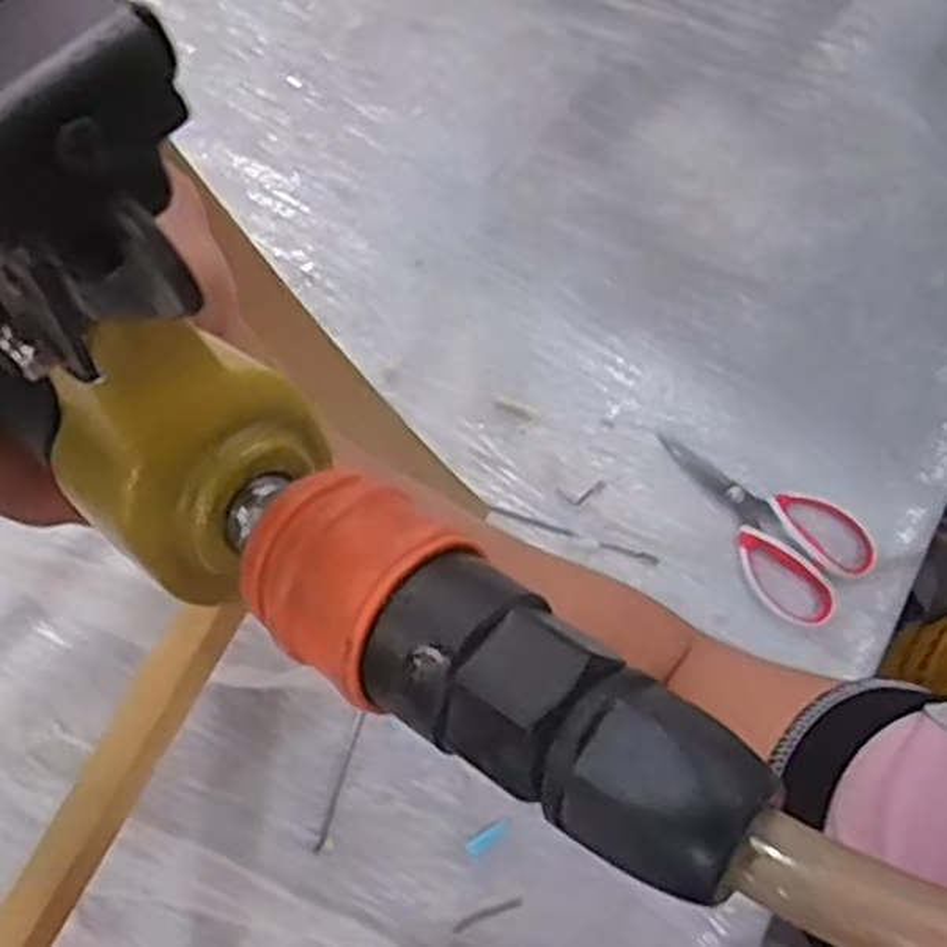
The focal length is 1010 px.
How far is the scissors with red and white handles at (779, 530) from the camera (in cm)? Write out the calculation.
Edges: (655, 434), (834, 587)
True size ~ 18.9 cm
Apparent size = sqrt((834 - 655)**2 + (587 - 434)**2) = 235 px
Depth = focal length * true size / apparent size = 1010 * 18.9 / 235 = 81.2 cm
